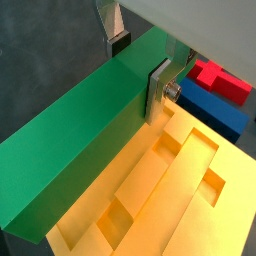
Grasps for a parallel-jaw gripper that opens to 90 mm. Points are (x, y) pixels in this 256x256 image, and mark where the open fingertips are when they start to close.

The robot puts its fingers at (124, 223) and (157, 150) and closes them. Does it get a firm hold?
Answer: Yes

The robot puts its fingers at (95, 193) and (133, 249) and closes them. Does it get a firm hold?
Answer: No

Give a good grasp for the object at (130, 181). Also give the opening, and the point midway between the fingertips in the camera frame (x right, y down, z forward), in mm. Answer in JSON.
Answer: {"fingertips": [[127, 166], [159, 202]], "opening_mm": 56, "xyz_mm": [23, 54, 207]}

